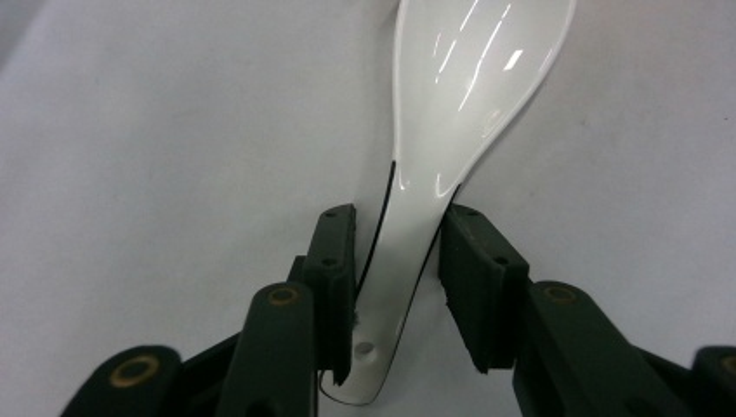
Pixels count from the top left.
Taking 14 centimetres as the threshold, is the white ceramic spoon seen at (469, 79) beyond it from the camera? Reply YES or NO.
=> NO
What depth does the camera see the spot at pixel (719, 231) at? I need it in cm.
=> about 11.2 centimetres
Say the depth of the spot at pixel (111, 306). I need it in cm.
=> about 11.0 centimetres
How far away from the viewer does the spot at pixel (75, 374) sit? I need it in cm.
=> about 11.0 centimetres
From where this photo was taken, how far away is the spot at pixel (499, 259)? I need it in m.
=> about 0.072 metres
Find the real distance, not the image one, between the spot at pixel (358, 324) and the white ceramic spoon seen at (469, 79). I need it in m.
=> about 0.063 metres
